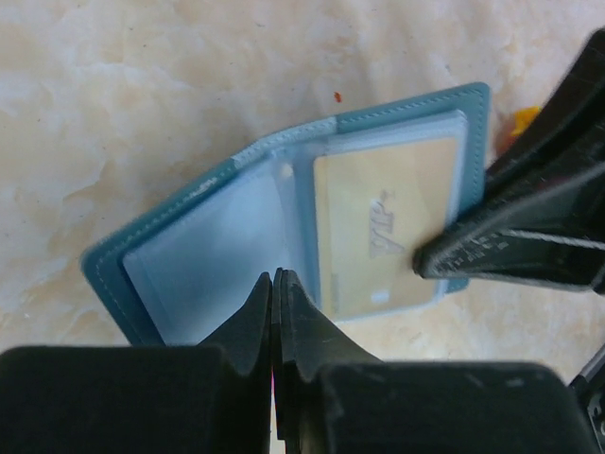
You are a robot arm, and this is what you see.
- What distance separates the spot at pixel 587,181 from the camera?
- 17.1 cm
- 40 cm: is the spot at pixel 356,252 farther than that from the camera? True or false?
- false
- What's the distance from my viewpoint to the spot at pixel 535,180?
- 16.9 cm
- Is the spot at pixel 153,389 more remote from the camera than the spot at pixel 65,289? True or false?
- false
- please estimate depth for the spot at pixel 8,212
- 17.0 cm
- What is the depth value of the spot at pixel 98,218?
- 18.8 cm
- The spot at pixel 153,389 from the spot at pixel 356,252, distance?
- 14.6 cm
